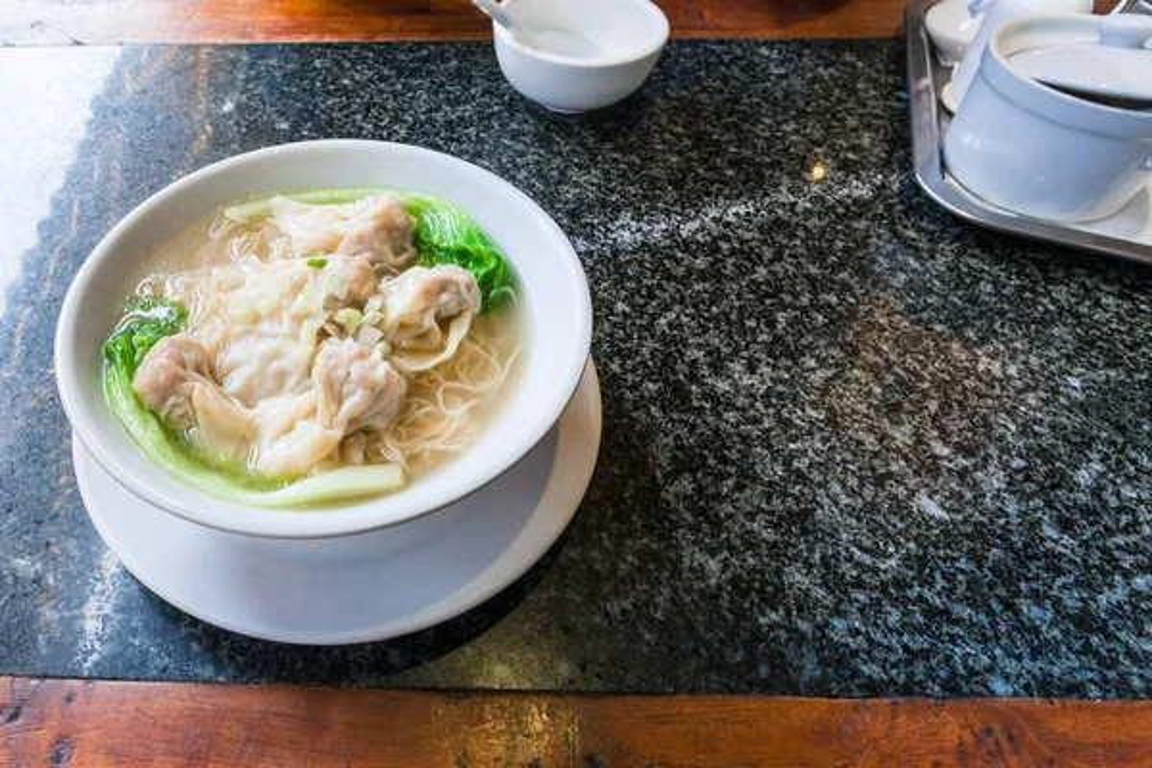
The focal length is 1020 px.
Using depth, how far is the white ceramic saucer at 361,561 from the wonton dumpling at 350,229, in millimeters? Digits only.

126

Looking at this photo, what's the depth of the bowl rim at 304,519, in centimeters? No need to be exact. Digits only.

30

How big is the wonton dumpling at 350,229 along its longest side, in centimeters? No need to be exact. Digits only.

5

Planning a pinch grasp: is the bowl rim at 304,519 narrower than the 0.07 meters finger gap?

No.

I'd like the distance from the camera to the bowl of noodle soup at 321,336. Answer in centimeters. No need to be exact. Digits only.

37

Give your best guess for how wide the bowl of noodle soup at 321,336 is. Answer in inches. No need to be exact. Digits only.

8

